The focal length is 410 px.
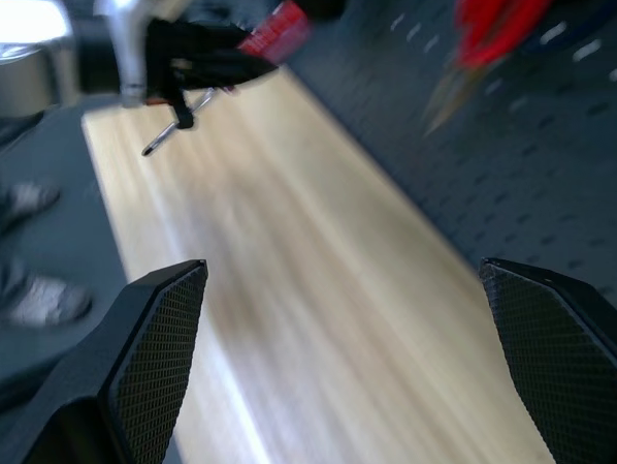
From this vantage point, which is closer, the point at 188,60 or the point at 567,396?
the point at 567,396

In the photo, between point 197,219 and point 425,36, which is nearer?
point 425,36

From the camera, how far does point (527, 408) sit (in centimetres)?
8.4

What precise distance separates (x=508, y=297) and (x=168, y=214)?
38.7 cm

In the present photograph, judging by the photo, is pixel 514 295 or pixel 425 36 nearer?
pixel 514 295

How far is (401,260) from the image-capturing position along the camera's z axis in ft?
1.28

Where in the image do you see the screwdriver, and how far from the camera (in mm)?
(274, 30), 299 mm

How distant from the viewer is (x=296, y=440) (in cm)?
28.9

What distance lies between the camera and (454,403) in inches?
12.09

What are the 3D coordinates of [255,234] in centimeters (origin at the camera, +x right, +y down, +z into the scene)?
(-5.4, 0.2, 41.3)

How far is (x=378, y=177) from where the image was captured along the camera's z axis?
0.47 metres

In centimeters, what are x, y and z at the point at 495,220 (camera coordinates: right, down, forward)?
(14.9, -0.9, 32.4)

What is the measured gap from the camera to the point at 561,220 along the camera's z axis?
0.884 feet

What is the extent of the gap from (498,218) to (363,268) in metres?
0.13

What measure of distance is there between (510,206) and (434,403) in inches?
6.27

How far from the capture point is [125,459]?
0.199 ft

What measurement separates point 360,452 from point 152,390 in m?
0.26

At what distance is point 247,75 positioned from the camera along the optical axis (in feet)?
0.97
